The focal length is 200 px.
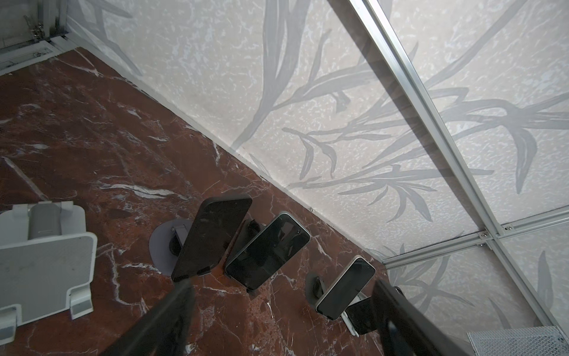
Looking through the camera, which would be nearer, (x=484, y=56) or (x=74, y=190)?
(x=74, y=190)

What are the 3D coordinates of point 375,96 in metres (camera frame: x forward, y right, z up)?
(0.431, 0.199, 0.163)

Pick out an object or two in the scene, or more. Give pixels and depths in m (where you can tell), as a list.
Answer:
- empty white stand (46,255)
- black phone (212,237): 0.265 m
- round-based stand (161,250): 0.306 m

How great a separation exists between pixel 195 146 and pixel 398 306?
451mm

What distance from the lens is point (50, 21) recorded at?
355 millimetres

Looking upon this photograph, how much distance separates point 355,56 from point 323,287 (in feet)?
1.603

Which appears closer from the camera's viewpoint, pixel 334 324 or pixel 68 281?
pixel 68 281

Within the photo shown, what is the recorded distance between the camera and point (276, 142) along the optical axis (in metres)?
0.529

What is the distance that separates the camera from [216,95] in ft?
1.490

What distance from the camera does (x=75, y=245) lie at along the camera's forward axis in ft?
0.607

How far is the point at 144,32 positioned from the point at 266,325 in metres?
0.565

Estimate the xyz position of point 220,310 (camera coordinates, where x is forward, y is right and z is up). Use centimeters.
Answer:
(32.6, -10.3, -20.3)

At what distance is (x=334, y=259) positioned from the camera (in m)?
0.610

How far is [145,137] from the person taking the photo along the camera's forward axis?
0.370 m

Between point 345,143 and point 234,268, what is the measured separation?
37.6 cm

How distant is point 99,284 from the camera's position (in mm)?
245

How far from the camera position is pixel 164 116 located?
0.422 metres

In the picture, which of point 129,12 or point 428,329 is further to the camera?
point 129,12
